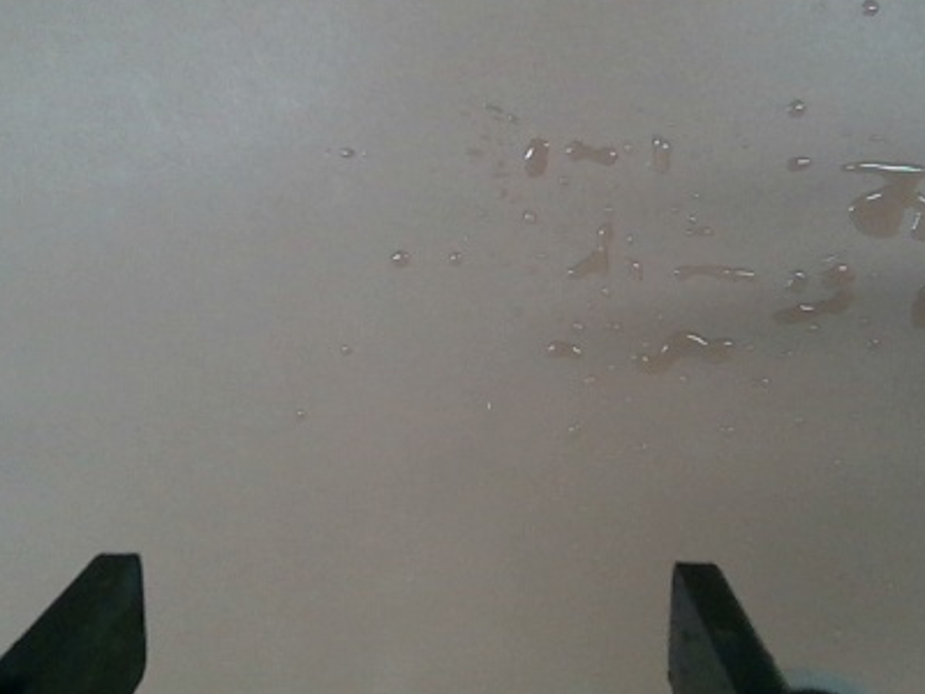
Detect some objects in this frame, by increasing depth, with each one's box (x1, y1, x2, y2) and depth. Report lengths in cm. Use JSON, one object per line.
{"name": "water spill", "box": [523, 136, 550, 178], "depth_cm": 59.9}
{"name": "water spill", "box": [772, 264, 856, 328], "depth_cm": 61.0}
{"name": "water spill", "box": [569, 222, 613, 278], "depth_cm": 61.1}
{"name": "water spill", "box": [634, 331, 735, 375], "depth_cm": 62.0}

